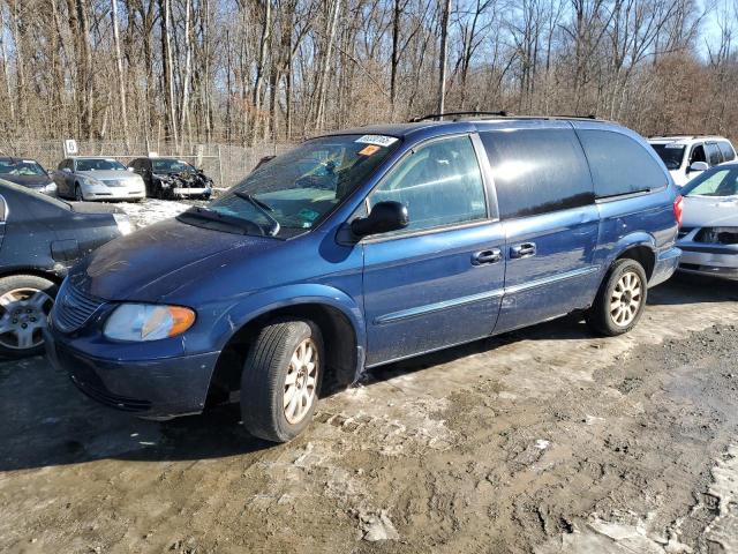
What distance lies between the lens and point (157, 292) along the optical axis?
293cm

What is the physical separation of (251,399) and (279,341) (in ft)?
1.13

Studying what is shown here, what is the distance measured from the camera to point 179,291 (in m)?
2.91

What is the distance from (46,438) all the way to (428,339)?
7.96 ft

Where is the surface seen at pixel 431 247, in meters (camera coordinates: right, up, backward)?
(0.41, 0.19, -3.65)

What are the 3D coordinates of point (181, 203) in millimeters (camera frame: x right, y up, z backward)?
(-5958, 2328, -17922)

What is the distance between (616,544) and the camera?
252 cm

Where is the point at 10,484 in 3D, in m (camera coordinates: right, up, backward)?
(-1.85, -1.07, -2.91)

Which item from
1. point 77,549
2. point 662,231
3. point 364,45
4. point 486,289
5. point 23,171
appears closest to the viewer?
point 77,549

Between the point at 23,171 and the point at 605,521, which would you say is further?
the point at 23,171

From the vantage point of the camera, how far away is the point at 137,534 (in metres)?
2.56

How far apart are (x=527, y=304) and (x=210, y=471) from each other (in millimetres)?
2552

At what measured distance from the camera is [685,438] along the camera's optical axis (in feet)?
11.3

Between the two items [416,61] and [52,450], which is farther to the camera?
[416,61]

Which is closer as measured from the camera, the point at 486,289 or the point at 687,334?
the point at 486,289

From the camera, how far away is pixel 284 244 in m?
3.21

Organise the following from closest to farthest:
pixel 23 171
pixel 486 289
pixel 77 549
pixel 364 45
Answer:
pixel 77 549 → pixel 486 289 → pixel 23 171 → pixel 364 45

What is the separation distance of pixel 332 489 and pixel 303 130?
29.3 meters

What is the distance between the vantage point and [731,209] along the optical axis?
674 cm

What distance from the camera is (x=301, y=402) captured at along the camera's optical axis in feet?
10.9

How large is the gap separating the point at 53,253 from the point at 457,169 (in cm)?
331

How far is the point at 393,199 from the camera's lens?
3.58 m

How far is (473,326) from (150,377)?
2.19 meters
